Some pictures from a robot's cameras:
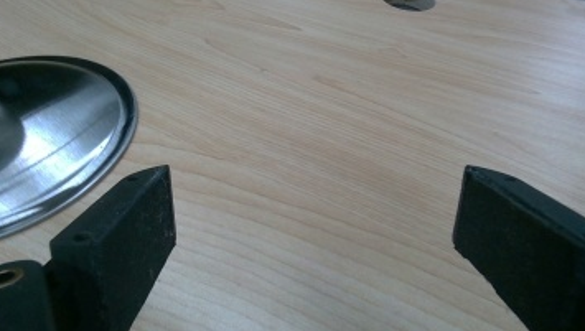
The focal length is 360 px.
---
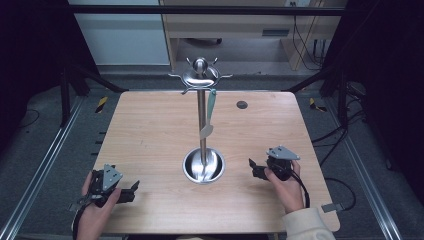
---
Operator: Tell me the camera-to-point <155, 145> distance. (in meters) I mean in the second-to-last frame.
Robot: 0.196m
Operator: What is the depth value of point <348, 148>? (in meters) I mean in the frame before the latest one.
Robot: 0.202m
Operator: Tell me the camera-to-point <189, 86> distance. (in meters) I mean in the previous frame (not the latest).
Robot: 0.231m
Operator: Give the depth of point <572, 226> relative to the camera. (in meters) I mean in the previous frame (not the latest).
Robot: 0.069m
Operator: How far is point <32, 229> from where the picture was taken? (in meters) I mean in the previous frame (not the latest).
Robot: 0.159m
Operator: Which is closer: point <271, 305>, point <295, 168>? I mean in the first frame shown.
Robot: point <271, 305>
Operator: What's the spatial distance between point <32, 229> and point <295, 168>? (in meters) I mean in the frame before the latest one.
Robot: 0.127m
